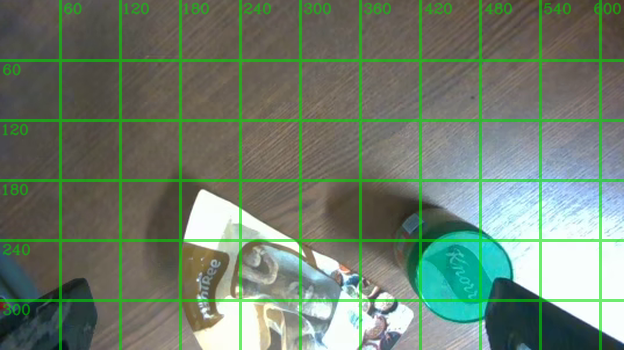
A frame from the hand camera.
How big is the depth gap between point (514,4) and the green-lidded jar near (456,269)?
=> about 60 mm
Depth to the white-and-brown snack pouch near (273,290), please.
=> about 315 mm
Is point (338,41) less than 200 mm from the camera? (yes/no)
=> no
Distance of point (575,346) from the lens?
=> about 67 mm
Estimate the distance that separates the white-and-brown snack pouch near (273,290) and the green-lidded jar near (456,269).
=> about 144 mm
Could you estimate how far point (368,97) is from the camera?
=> about 333 mm
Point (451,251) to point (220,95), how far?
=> about 230 mm
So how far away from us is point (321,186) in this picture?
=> about 343 mm
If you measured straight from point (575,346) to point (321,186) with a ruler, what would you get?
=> about 279 mm
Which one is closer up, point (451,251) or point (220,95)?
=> point (451,251)
